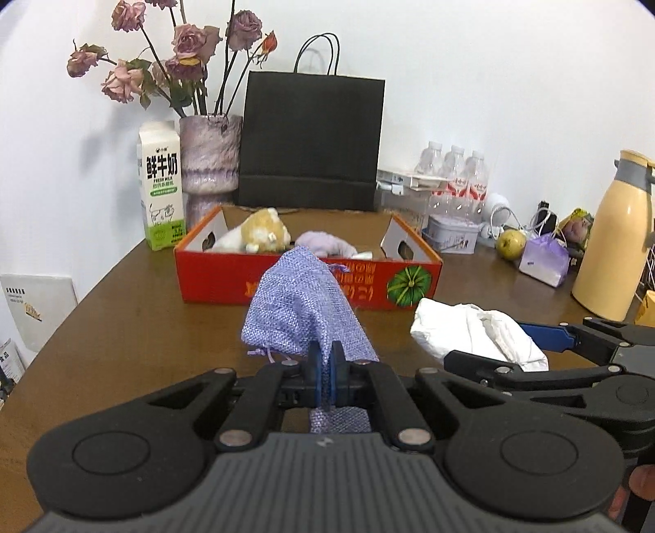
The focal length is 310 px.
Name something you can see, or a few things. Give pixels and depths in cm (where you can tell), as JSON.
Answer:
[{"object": "yellow jug", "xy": [614, 238]}, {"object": "milk carton", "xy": [162, 184], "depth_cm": 46.6}, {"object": "purple woven drawstring pouch", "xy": [299, 304], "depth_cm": 17.6}, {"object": "yellow plush toy", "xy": [264, 233], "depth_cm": 37.5}, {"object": "pear", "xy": [511, 244], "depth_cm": 57.7}, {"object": "purple-white packet", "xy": [545, 260], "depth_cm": 50.4}]

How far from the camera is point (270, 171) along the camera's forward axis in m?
0.533

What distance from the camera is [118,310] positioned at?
32.8cm

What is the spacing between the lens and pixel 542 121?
622 mm

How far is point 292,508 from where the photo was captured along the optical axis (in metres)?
0.039

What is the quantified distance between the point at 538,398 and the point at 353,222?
0.486 m

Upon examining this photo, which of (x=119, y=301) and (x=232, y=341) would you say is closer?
(x=232, y=341)

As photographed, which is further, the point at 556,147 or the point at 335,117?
the point at 556,147

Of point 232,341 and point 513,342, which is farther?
point 232,341

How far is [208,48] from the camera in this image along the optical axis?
1.156 ft

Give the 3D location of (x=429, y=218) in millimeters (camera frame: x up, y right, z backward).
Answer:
(122, 226, -637)

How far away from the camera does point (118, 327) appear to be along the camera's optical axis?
0.978 ft

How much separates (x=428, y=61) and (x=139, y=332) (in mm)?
756

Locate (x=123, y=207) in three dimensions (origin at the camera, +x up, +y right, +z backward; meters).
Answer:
(0.164, -0.498, -0.618)

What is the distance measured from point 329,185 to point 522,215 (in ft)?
1.957

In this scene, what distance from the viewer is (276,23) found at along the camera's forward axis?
486mm

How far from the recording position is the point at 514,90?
0.582 meters

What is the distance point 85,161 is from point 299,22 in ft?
1.989
